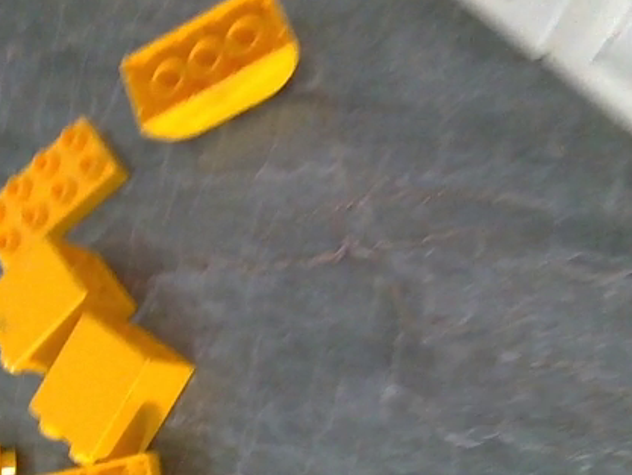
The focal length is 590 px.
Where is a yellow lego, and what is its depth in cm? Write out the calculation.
Pixel: (217, 66)
Edge pixels: (133, 113), (289, 25)
Apparent size = sqrt((289 - 133)^2 + (113 - 25)^2) = 179 px
True size ≈ 6.5 cm
Depth = focal length * true size / apparent size = 590 * 6.5 / 179 = 21.4 cm
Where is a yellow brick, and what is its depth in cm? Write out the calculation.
Pixel: (29, 311)
Edge pixels: (19, 257), (69, 335)
Apparent size = sqrt((69 - 19)^2 + (335 - 257)^2) = 93 px
True size ≈ 3.5 cm
Depth = focal length * true size / apparent size = 590 * 3.5 / 93 = 22.2 cm
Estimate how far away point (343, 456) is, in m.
0.200
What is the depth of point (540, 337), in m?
0.188
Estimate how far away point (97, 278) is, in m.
0.225
